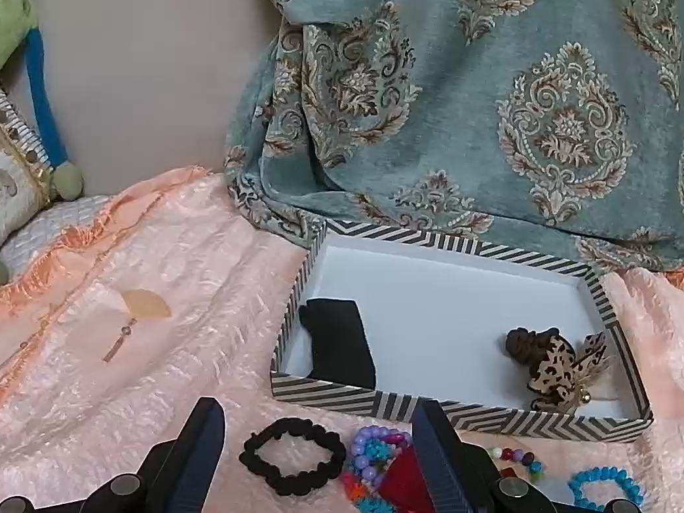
Question: Going straight to the gold fan pendant from the black scrunchie, does the wrist move toward the image's left or right side? Answer in JSON.
Answer: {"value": "left"}

Question: Suppose the gold fan pendant gets carried past the black scrunchie to its far side. Would it go right or left across the image? Answer in JSON.
Answer: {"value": "right"}

Question: Would the zigzag-striped box at (460, 408) have to move leftward in the picture to reach its centre? Answer in JSON.
Answer: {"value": "yes"}

